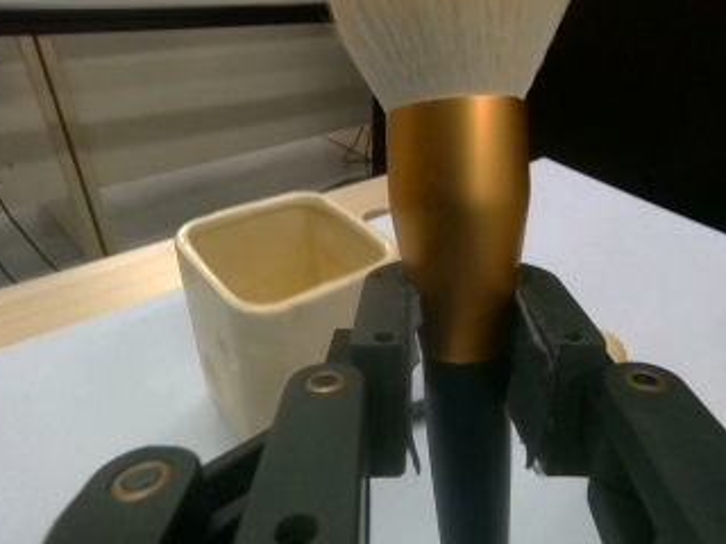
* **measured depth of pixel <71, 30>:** 0.850 meters
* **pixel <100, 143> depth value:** 1.333 meters
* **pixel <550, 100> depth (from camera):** 1.125 meters
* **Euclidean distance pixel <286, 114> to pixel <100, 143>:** 0.560 meters
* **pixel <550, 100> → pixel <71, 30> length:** 0.958 meters
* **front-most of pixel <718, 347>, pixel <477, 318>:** pixel <477, 318>
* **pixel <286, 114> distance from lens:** 1.645 meters
